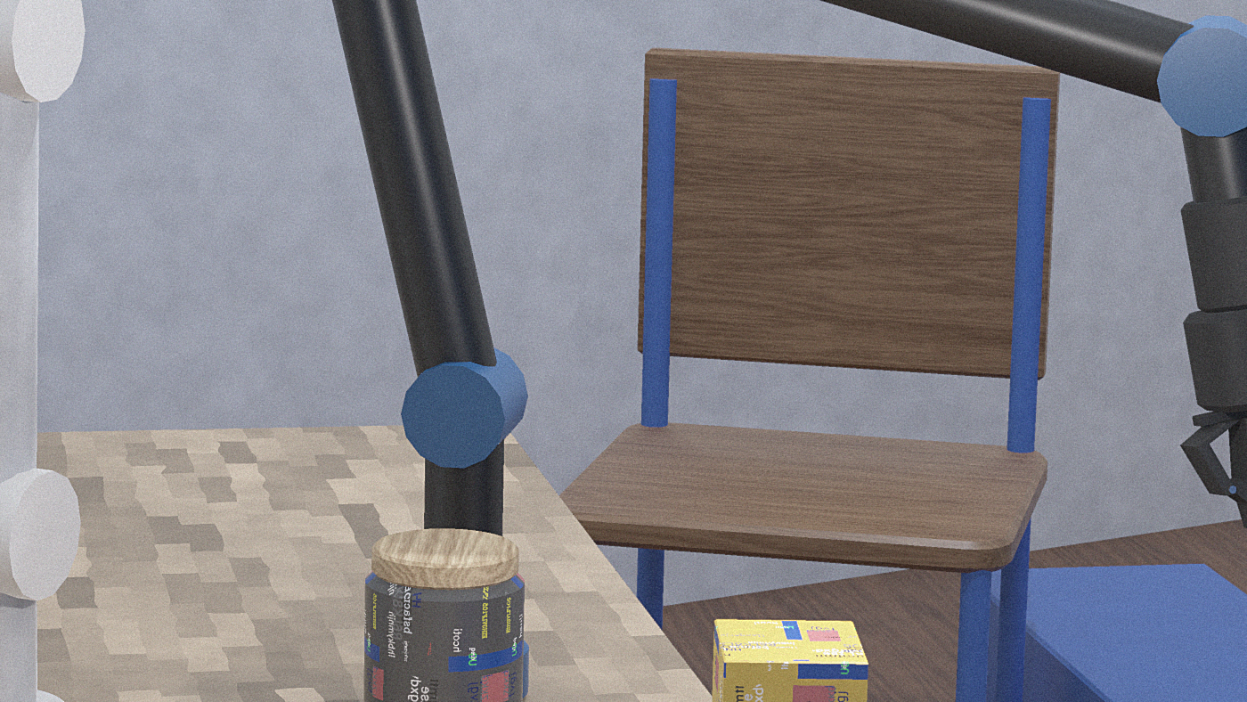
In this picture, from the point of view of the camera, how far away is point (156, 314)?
14.184 ft

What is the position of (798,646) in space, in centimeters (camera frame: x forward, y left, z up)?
(164.0, -7.9, -13.3)

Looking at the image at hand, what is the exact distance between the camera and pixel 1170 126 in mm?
5149

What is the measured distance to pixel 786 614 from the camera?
4.79 m

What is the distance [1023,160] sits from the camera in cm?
362.9

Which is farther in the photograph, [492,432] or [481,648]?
[492,432]

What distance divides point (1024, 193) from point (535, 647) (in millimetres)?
1428

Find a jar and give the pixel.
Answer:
(444, 618)

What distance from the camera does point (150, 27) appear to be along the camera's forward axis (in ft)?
13.95

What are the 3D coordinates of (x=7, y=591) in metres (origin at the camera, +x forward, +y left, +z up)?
(2.002, 0.339, -0.132)

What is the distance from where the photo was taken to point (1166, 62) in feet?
6.75

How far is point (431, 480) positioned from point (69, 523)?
24.0 centimetres

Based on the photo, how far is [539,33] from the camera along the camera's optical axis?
4.55 metres

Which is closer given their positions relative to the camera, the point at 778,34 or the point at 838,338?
the point at 838,338

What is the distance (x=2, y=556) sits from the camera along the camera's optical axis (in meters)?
1.99

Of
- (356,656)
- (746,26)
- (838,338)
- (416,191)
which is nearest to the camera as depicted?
(416,191)

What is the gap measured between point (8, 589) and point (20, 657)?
1.86 inches

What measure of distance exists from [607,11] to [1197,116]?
2577 mm
